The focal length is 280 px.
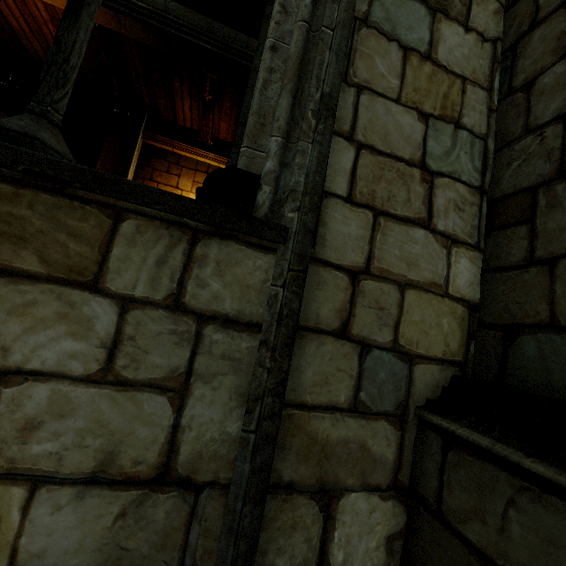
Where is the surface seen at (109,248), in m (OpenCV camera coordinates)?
(-0.70, -0.14, 1.14)

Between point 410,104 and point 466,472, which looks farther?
point 410,104

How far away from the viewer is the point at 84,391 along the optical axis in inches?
42.5

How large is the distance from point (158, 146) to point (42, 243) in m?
8.22

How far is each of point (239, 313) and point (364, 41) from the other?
1.69 m

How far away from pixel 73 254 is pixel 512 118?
250 cm

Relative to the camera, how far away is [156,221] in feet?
3.95

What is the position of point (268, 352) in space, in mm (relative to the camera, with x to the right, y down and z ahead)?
(-66, 316, 1287)

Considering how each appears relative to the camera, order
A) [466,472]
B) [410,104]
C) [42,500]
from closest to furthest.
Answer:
[42,500] < [466,472] < [410,104]

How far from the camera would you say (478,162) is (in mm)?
1795

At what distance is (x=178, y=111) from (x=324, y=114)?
7.59 m

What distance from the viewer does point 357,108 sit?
1.56m

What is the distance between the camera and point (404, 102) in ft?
5.43

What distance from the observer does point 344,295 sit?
56.4 inches

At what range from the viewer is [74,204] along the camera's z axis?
44.2 inches

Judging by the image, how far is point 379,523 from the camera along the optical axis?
4.54 feet

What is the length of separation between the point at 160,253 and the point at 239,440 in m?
0.88

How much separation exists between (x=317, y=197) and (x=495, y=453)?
128cm

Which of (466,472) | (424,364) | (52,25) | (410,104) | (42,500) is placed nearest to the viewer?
(42,500)

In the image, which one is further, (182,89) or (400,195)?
(182,89)

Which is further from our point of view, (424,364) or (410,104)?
(410,104)

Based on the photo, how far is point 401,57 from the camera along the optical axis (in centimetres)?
169

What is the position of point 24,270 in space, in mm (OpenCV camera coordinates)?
(-976, -48, 1067)
